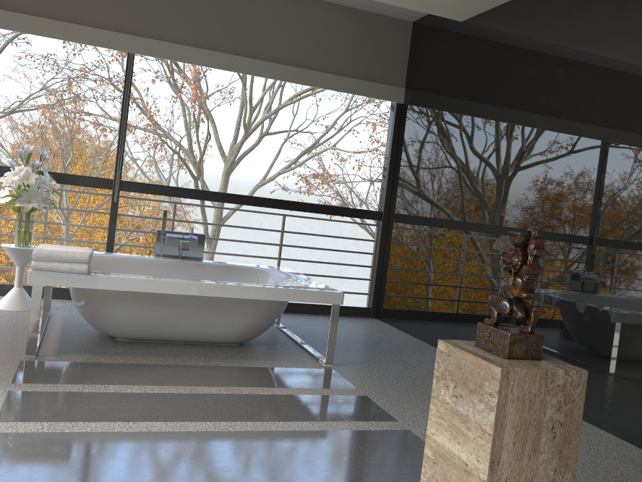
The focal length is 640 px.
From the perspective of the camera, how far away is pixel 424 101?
5987 mm

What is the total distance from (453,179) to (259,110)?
13639 mm

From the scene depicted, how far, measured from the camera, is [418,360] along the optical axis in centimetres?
483

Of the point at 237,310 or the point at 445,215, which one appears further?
the point at 445,215

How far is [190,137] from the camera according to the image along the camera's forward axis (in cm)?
1675

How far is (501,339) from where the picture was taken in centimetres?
184

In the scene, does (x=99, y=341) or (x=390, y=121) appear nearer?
(x=99, y=341)

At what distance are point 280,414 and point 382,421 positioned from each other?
20.7 inches

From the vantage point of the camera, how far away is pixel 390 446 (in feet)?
9.80

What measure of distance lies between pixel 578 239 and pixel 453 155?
169 centimetres

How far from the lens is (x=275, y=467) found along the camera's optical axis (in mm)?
2591

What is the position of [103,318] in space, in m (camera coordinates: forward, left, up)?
(4.16, 1.41, -0.50)

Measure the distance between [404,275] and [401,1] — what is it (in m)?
2.43

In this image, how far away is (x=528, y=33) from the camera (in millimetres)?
4592

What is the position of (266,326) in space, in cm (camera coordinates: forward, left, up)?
(458, 39, -61)

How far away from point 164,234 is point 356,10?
2.87m

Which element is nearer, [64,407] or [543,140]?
[64,407]

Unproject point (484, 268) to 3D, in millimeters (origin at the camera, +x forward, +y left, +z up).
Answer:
(4850, -1231, -204)

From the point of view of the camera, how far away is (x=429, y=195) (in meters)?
5.74

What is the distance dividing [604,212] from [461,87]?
2026 millimetres

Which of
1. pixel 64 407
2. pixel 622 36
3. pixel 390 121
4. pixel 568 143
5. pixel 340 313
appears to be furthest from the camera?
pixel 390 121

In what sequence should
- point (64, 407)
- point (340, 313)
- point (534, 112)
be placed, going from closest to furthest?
point (64, 407) → point (534, 112) → point (340, 313)

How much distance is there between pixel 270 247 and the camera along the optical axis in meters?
7.76
